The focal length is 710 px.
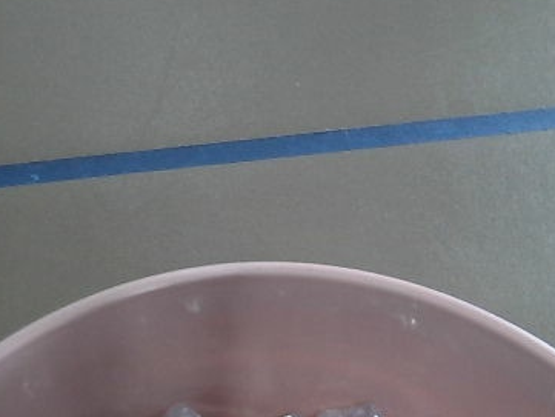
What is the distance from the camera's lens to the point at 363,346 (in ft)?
0.596

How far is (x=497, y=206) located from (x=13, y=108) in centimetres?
20.1

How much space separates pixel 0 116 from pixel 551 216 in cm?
22.6

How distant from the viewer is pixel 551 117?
317 mm

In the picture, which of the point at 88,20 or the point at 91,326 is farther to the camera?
the point at 88,20

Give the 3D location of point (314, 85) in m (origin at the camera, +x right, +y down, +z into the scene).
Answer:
(0.015, -0.052, 0.313)

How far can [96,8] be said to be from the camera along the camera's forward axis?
0.323 metres

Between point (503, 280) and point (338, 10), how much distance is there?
0.143 metres

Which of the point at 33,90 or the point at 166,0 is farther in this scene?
the point at 166,0

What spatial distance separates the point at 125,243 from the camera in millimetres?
268

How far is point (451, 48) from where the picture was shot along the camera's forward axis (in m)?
0.330

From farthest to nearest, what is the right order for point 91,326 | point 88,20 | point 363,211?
1. point 88,20
2. point 363,211
3. point 91,326

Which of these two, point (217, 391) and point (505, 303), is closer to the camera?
point (217, 391)

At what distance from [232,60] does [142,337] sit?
0.570 feet

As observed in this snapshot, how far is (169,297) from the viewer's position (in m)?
0.164

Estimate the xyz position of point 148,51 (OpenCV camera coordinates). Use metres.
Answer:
(-0.057, -0.068, 0.314)

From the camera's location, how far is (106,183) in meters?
0.280

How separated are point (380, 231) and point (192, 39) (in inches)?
4.72

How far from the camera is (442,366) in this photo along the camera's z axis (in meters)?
0.178

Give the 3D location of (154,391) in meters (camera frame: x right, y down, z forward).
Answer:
(-0.033, 0.050, 0.188)

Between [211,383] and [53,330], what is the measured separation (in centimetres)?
5.5

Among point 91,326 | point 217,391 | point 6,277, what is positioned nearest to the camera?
point 91,326

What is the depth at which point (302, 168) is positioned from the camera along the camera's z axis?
29.2cm
